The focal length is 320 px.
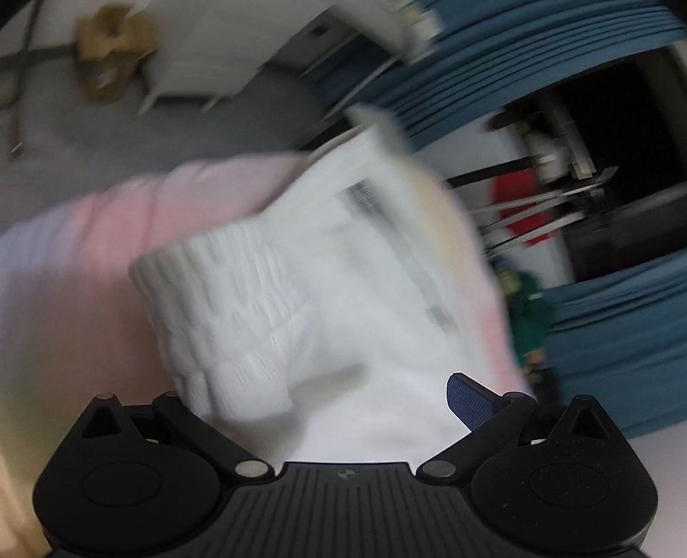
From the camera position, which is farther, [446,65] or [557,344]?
[557,344]

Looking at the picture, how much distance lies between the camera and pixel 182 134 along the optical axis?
1.00m

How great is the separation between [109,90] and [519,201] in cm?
162.9

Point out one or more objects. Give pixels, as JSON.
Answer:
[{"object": "white zip jacket", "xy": [326, 266]}]

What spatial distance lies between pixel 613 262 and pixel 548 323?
0.68 m

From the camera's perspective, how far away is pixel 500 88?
1.34 meters

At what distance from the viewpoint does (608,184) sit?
1401 millimetres

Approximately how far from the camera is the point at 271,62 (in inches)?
58.92

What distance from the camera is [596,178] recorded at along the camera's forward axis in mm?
913

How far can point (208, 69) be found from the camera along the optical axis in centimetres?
82.2

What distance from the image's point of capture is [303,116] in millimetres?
1631

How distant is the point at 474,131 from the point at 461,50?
0.51 m

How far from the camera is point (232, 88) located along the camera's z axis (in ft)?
3.33

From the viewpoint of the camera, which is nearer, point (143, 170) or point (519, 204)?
point (143, 170)

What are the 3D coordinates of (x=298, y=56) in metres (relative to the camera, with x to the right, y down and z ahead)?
(-0.307, -1.486, 1.545)

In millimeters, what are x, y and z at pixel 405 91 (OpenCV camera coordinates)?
(340, -1220, 1592)

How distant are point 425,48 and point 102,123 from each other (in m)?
1.52

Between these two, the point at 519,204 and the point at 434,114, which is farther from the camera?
the point at 434,114
